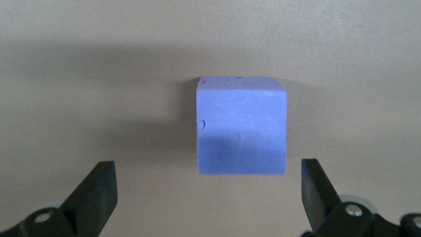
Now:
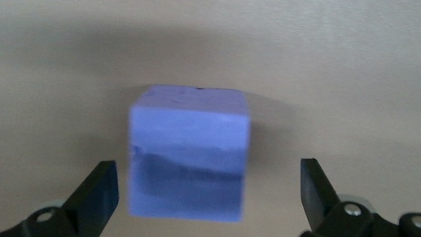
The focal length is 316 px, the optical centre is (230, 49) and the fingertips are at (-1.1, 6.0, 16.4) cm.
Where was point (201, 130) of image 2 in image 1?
[251, 103]
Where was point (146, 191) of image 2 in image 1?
[210, 154]
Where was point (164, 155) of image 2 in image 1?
[224, 125]
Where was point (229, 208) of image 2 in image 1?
[274, 164]
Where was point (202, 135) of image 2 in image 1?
[252, 108]
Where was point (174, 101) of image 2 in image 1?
[225, 85]
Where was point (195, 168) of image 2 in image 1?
[247, 133]
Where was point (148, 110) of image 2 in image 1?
[208, 91]
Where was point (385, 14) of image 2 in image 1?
[384, 7]
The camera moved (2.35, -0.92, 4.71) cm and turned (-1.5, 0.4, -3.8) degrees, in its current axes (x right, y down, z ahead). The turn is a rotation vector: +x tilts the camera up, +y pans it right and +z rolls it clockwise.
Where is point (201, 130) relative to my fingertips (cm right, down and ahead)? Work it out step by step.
In image 1: (251, 103)
Lens distortion: small
With the camera's turn undone = (251, 103) rotated by (1.5, -0.4, 3.8) degrees = (245, 96)
Shift in x = 245 - 201 = 44 px
Pixels from centre = 245 - 230 = 15 px
Depth = (focal length * move right - pixels from centre * move ahead) / shift = (316 * 2.35 - 15 * 4.71) / 44 = (742.6 - 70.65) / 44 = 671.95 / 44 = 15.3 cm
Right of the camera = (x - centre x) * depth / focal length = (201 - 230) * 15.3 / 316 = -1.4 cm
Down from the camera = (y - centre y) * depth / focal length = (130 - 49) * 15.3 / 316 = 3.9 cm
Offset = (right, down, depth) - fingertips = (-1.4, 3.9, 15.3) - (-1.1, 6.0, 16.4) = (-0.3, -2.1, -1.1) cm
Would the fingertips close on that exact spot? no
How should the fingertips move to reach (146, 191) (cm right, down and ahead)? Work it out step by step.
In image 1: (210, 154)
Lens distortion: small
With the camera's turn undone = (210, 154) rotated by (1.5, -0.4, 3.8) degrees = (201, 143)
Shift in x = 201 - 146 = 55 px
Pixels from centre = 201 - 230 = -29 px
Depth = (focal length * move right - pixels from centre * move ahead) / shift = (316 * 2.35 - (-29) * 4.71) / 55 = (742.6 - (-136.59)) / 55 = 879.19 / 55 = 16.0 cm
Right of the camera = (x - centre x) * depth / focal length = (146 - 230) * 16.0 / 316 = -4.3 cm
Down from the camera = (y - centre y) * depth / focal length = (191 - 49) * 16.0 / 316 = 7.2 cm
Offset = (right, down, depth) - fingertips = (-4.3, 7.2, 16.0) - (-1.1, 6.0, 16.4) = (-3.2, 1.2, -0.4) cm
Would the fingertips close on that exact spot? maybe
